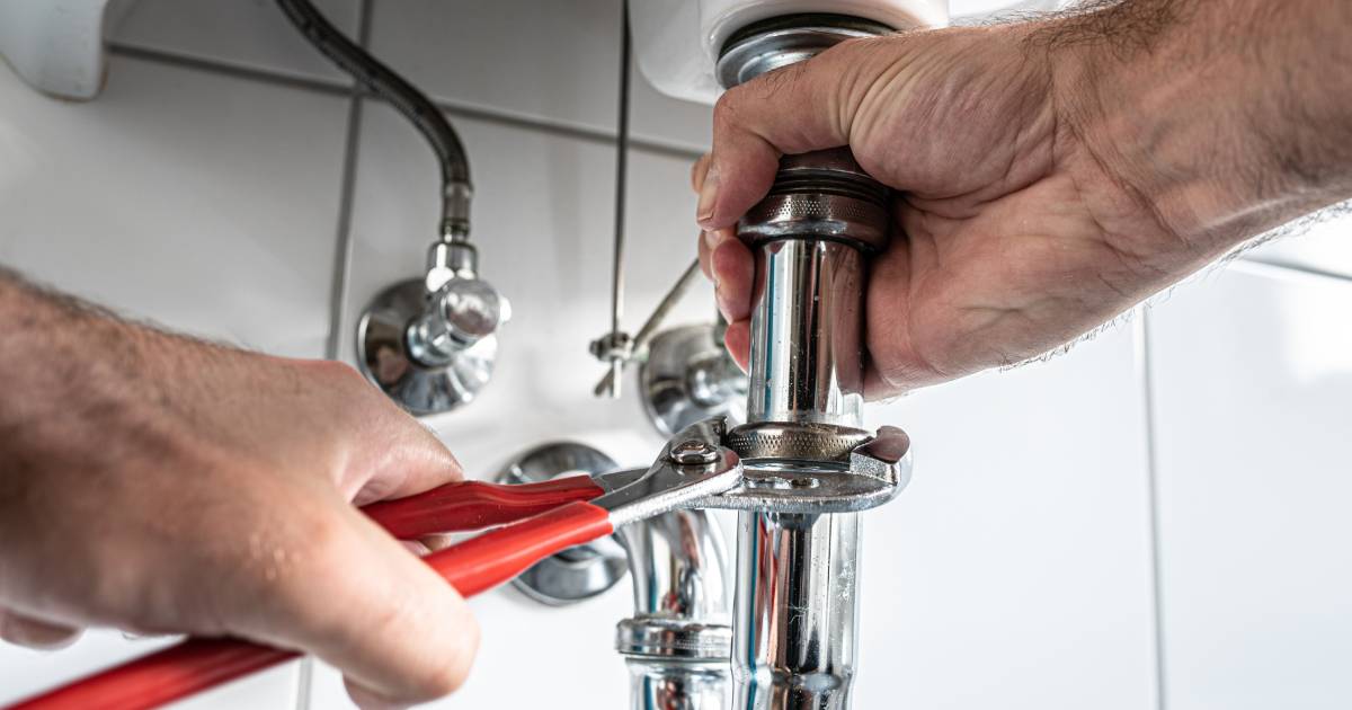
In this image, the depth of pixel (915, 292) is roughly 56 centimeters.
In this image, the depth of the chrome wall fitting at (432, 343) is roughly 64 centimeters.
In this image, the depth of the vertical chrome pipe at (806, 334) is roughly 50 centimeters.
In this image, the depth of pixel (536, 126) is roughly 70 centimeters.
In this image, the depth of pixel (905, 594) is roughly 74 centimeters.
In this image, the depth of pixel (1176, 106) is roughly 47 centimeters.
